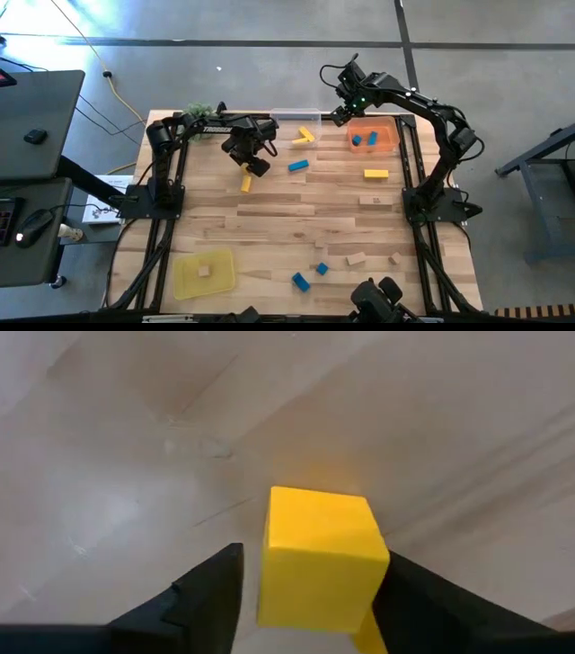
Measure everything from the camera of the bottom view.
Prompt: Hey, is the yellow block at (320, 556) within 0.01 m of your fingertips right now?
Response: no

